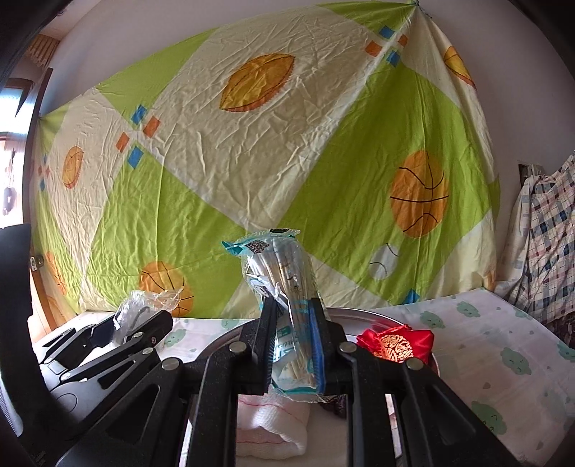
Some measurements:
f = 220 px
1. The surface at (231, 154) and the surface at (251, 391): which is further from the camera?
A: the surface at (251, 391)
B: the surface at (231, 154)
B
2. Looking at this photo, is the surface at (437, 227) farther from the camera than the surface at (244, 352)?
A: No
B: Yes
B
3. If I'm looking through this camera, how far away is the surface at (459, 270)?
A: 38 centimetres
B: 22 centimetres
A
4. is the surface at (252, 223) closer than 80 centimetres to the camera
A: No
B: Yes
B
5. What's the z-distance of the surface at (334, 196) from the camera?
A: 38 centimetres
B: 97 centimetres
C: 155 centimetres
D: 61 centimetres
A
